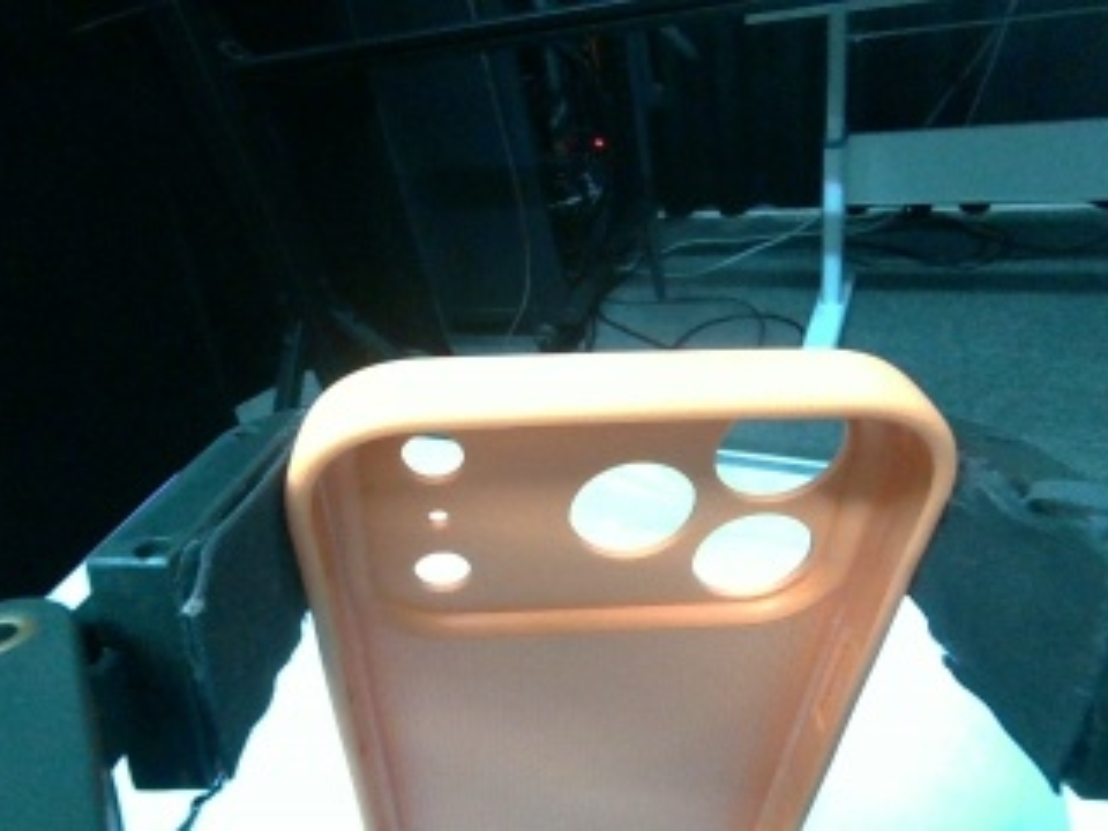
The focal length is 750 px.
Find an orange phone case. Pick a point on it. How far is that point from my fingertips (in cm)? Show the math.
Where the fingertips would meet: at (590, 470), depth ≈ 11.2 cm
Orange phone case: at (614, 586), depth ≈ 9.7 cm
Ahead = object depth − fingertip depth = 9.7 − 11.2 = -1.5 cm
Right of the fingertips ≈ 0.2 cm
Down from the fingertips ≈ 1.4 cm
Straight-line distance = √(ahead² + right² + down²) = √((-1.5)² + 0.2² + 1.4²) = 2.1 cm
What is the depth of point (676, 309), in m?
1.813
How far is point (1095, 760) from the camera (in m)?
0.070
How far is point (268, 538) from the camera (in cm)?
7.9
